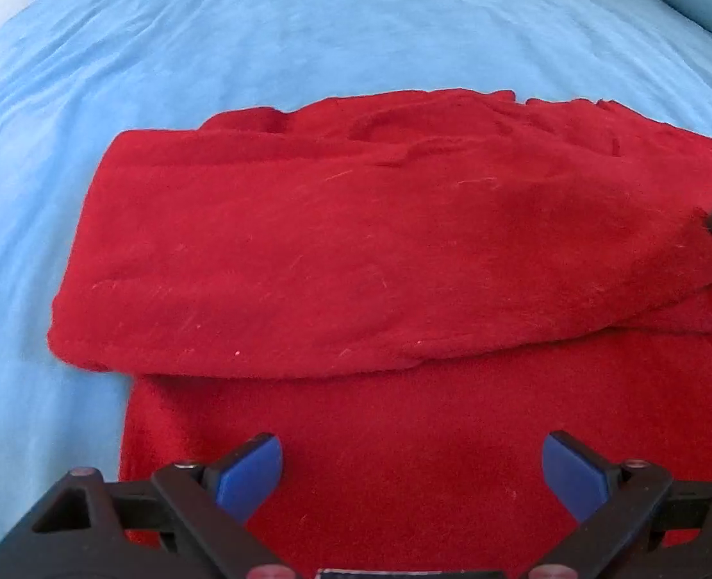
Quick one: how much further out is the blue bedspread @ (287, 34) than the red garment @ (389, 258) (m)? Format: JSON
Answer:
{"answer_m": 0.18}
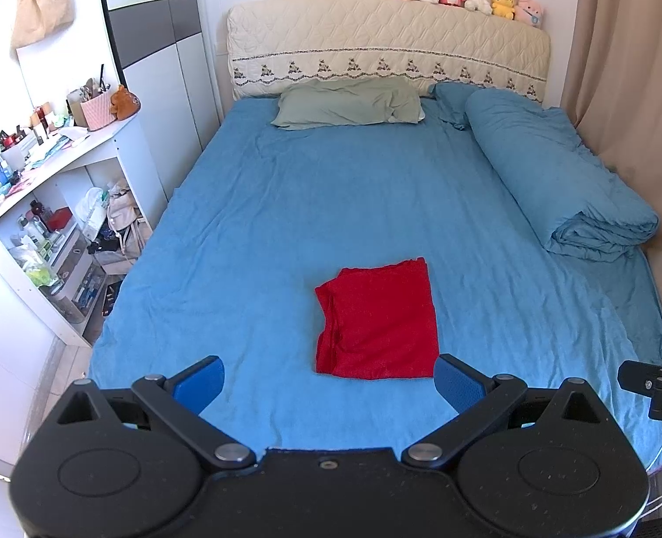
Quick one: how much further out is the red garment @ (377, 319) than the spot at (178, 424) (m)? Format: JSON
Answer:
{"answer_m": 0.59}
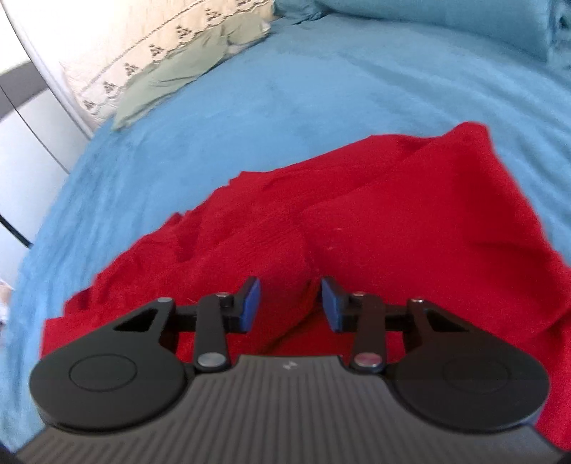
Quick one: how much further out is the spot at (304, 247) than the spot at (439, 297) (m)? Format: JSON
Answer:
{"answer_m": 0.04}
